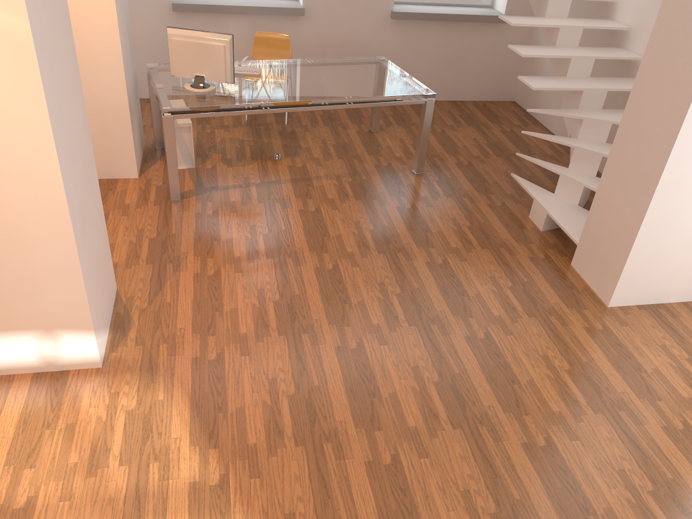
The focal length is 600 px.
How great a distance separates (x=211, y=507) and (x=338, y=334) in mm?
1284

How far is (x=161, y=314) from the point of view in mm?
3584

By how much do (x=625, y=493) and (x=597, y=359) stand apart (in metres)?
0.93

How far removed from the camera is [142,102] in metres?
6.41

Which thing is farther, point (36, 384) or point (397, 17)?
point (397, 17)

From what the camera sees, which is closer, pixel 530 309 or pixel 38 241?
pixel 38 241

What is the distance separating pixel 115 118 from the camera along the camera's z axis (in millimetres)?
4675

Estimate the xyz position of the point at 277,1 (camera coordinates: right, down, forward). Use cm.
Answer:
(-74, -277, 642)

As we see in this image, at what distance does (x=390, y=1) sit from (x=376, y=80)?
1741mm

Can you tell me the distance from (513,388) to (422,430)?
627 mm

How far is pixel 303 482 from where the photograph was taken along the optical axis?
8.87 feet

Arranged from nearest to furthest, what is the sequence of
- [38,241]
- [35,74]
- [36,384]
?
1. [35,74]
2. [38,241]
3. [36,384]

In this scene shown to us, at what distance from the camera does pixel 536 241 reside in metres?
4.62

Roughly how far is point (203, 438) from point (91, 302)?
0.90 meters

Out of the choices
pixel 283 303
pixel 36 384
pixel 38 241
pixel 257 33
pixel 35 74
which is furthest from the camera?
pixel 257 33

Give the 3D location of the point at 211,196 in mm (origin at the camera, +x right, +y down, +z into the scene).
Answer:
(-1078, -502, 4816)

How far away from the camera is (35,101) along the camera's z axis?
2.37m

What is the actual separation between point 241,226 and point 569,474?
2.76 metres

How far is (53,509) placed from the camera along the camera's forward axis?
2507mm

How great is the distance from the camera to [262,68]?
5.26m

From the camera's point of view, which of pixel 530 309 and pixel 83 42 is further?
pixel 83 42

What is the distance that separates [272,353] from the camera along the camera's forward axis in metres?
3.38

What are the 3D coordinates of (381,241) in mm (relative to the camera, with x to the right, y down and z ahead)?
(264, -133, 4451)
